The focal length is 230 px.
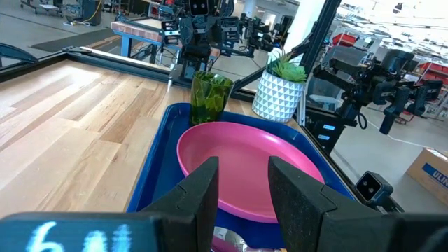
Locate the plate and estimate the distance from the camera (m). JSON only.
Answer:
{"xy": [245, 164], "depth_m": 0.421}

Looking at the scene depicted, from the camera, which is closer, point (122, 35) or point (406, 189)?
point (122, 35)

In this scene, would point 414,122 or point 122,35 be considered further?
point 414,122

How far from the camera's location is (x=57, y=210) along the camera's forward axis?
25.3 cm

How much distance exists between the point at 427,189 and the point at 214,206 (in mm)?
3498

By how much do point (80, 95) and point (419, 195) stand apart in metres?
3.20

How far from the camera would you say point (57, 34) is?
336.0 centimetres

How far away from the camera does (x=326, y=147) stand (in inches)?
35.61

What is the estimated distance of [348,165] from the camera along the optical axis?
2.64 meters

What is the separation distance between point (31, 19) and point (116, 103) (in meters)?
4.72

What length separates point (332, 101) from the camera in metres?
2.13

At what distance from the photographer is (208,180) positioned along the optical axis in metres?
0.08

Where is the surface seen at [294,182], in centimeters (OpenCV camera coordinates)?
(2.4, 1.9, 7.7)

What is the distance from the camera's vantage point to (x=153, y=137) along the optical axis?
1.434 feet

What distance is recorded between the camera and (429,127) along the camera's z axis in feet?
16.16

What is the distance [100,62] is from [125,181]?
53.0cm

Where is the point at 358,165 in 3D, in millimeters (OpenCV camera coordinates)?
(1598, 452, 2703)
